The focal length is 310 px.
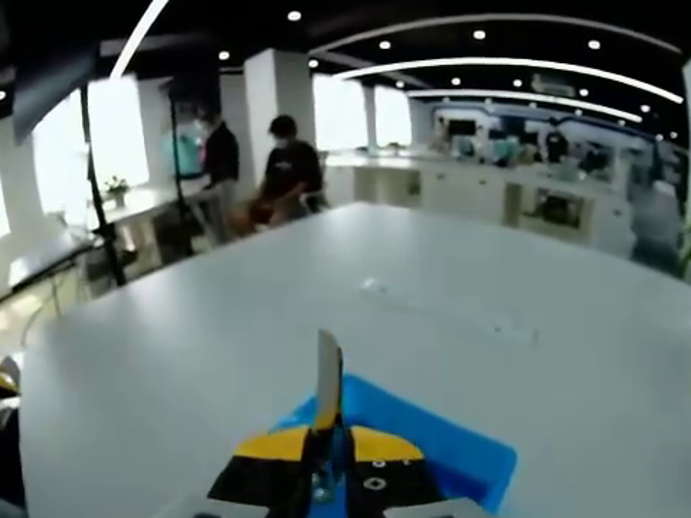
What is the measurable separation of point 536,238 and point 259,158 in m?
3.440

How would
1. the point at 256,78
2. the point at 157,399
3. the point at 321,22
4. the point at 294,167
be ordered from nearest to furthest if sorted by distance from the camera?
the point at 157,399 < the point at 294,167 < the point at 321,22 < the point at 256,78

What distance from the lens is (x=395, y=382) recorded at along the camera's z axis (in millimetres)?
313

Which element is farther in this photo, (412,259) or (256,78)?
(256,78)

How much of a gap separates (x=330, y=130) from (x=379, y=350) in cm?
477.9

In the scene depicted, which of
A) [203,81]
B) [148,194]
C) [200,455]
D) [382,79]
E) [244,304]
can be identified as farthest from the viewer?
[382,79]

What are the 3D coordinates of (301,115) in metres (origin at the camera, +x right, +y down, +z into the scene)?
(-0.520, -1.778, 3.419)

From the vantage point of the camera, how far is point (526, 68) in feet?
11.523

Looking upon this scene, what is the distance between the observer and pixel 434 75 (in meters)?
4.699

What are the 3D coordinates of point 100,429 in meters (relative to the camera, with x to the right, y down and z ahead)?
(-0.273, 0.189, 0.213)

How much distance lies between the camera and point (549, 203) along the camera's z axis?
11.512 feet

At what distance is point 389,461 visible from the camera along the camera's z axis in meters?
0.073

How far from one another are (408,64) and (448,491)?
16.311ft

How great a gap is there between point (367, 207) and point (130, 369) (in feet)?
2.990

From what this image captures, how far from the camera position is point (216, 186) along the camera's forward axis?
200.9 cm

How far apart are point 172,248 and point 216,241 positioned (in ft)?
1.636

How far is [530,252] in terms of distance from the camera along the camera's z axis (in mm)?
650

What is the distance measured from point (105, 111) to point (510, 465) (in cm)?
440.3

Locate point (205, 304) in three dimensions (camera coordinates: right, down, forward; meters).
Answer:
(-0.244, 0.078, 0.482)

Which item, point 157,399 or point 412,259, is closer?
point 157,399

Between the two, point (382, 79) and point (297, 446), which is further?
point (382, 79)

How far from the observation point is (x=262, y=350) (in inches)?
14.59

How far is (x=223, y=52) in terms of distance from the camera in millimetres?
3042
